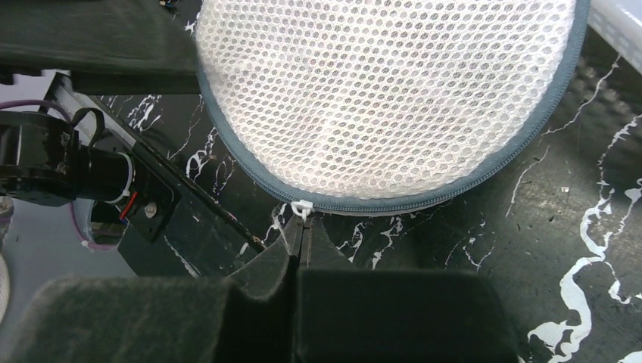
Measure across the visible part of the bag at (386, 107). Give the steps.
Actual size ≈ 13.9 cm
Edges: (207, 107), (555, 107)
Size in pixels = 555 - 207 = 348 px
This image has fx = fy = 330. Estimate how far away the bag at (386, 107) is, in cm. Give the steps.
Depth = focal length · actual size / size in pixels = 330 · 13.9 / 348 = 13.2 cm
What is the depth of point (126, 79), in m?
0.188
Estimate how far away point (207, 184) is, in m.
0.357
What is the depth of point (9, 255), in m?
0.548
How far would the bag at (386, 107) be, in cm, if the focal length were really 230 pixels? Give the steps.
Depth = focal length · actual size / size in pixels = 230 · 13.9 / 348 = 9.2 cm
